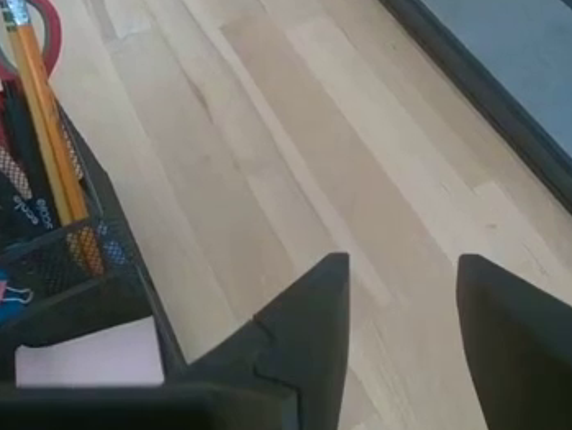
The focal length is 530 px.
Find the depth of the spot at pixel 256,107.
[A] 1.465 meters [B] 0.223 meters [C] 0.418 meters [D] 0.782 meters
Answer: [C] 0.418 meters
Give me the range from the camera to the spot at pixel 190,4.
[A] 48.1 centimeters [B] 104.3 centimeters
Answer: [A] 48.1 centimeters
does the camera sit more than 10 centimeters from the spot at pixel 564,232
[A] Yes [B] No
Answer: [A] Yes
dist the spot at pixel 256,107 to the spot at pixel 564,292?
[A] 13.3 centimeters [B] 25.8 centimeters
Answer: [B] 25.8 centimeters
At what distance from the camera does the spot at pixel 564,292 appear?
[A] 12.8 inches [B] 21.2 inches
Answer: [A] 12.8 inches
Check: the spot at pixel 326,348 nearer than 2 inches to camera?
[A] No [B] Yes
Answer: [A] No
